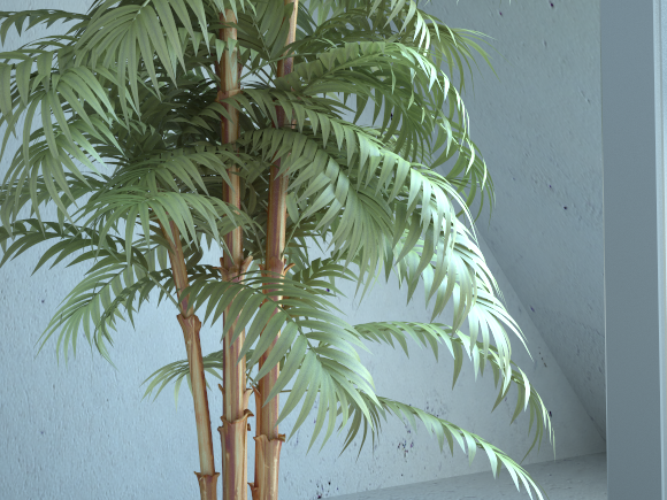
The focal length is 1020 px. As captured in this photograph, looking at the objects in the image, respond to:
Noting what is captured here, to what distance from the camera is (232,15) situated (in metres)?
1.40

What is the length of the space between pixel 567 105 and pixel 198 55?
1.27 m

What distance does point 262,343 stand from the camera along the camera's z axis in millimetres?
1231

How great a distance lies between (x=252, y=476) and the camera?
8.85 feet

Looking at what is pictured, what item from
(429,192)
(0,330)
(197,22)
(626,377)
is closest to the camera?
(626,377)

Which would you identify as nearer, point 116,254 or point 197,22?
point 116,254

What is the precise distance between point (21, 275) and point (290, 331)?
51.2 inches

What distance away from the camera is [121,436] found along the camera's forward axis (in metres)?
2.50

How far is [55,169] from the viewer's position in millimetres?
1084

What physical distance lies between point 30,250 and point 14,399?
0.35 m

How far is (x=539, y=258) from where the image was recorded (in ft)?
9.68

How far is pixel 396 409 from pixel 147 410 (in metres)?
1.26

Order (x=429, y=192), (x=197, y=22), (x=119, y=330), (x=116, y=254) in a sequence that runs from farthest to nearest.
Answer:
(x=119, y=330) → (x=197, y=22) → (x=116, y=254) → (x=429, y=192)

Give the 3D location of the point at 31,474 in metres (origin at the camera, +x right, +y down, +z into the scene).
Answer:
(-0.70, 0.52, 2.39)

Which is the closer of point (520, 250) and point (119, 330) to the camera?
point (119, 330)

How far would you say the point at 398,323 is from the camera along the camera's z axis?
1487mm

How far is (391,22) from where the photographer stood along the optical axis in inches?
107

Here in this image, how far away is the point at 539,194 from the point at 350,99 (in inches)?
22.8

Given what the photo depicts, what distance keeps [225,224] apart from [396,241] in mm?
245

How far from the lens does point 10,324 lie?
2353mm

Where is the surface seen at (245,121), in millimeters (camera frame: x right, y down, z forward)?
(-128, -188, 1473)

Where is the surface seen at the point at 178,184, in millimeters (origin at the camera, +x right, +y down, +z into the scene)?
(-231, -98, 1511)

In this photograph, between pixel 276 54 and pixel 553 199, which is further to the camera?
pixel 553 199
